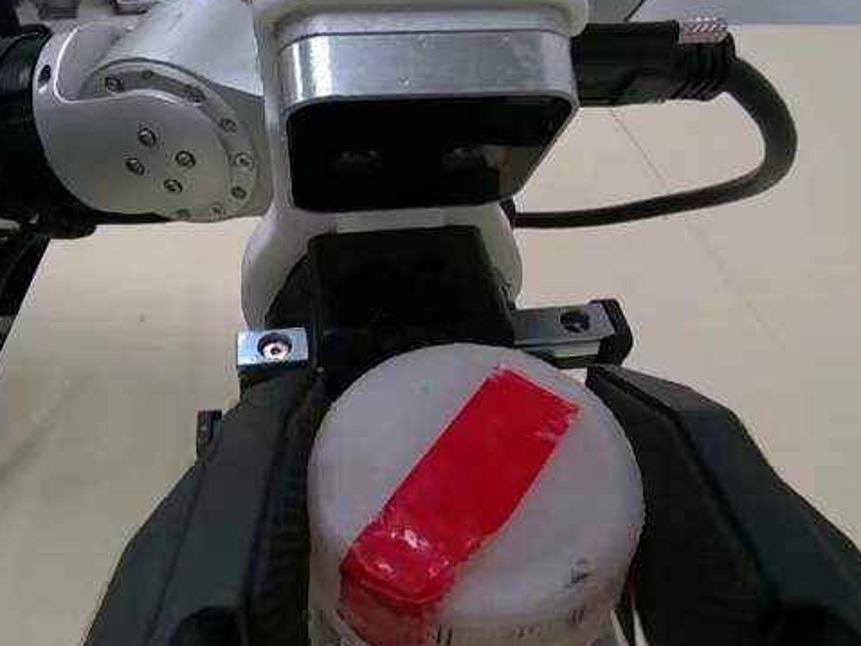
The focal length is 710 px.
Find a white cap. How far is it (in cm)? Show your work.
Location: (526, 609)
Edges: (310, 521), (642, 521)
Span in the image = 642 − 310 = 332 px
Real span ≈ 3.5 cm
Distance = focal length × real span ÷ span in the image = 710 × 3.5 ÷ 332 = 7.5 cm
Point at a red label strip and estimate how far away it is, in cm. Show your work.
Location: (478, 470)
Edges: (363, 637), (529, 379)
Span in the image = √((529 − 363)² + (637 − 379)²) = 307 px
Real span ≈ 3.3 cm
Distance = focal length × real span ÷ span in the image = 710 × 3.3 ÷ 307 = 7.6 cm
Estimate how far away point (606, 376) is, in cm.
9.2
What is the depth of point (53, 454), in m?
0.29
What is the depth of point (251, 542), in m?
0.06
